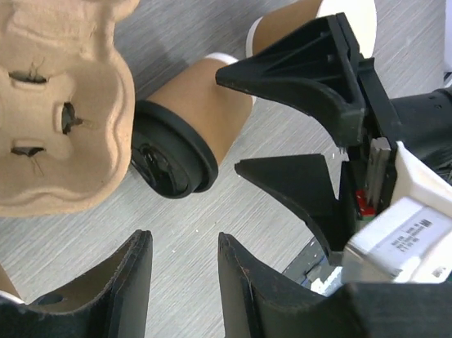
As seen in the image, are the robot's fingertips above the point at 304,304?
Yes.
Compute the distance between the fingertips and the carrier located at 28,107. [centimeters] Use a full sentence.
The separation between the fingertips and the carrier located at 28,107 measures 13.6 centimeters.
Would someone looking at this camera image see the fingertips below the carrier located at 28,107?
Yes.
